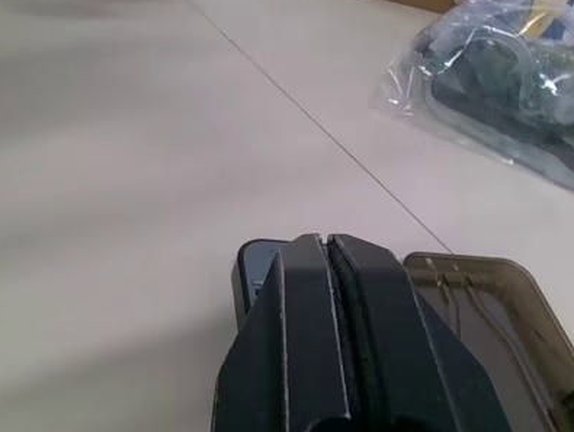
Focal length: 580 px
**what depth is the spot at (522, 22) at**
0.446 m.

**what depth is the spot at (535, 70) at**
0.427 m.

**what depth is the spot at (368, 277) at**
0.074 m.

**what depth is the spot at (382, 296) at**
0.071 m.

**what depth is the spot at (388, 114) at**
0.457 m.

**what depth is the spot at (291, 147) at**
0.387 m.

